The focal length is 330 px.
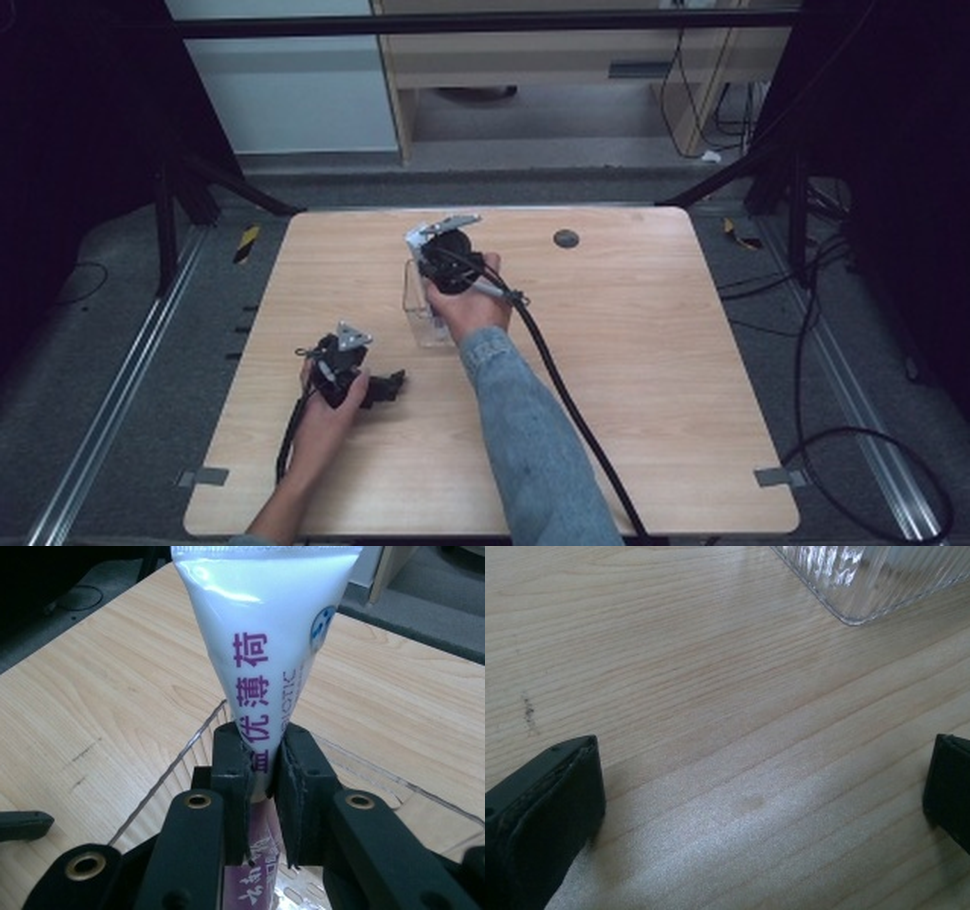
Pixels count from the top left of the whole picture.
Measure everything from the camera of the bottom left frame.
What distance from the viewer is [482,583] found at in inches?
53.76

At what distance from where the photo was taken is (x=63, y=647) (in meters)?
0.34

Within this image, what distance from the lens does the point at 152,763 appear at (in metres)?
0.26

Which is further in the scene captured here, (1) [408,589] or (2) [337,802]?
(1) [408,589]

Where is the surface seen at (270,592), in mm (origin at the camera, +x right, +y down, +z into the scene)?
(6, -27, 67)

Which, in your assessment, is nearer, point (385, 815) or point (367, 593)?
point (385, 815)

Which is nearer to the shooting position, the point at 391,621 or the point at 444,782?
the point at 444,782

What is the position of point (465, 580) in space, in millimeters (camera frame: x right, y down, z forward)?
(921, -610, 1384)

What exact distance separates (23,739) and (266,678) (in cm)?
27.9

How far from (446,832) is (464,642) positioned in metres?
1.20

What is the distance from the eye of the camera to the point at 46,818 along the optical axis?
0.714 feet

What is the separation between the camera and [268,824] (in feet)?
0.33

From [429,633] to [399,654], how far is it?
106.4cm

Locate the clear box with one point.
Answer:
(395,788)

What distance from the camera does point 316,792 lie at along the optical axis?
0.08 m

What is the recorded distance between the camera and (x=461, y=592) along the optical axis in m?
1.34

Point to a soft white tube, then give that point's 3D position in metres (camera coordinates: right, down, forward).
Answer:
[266, 636], at (0.005, -0.020, 0.071)

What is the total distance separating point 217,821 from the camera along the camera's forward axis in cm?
6.4

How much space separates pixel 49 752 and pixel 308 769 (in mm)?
259
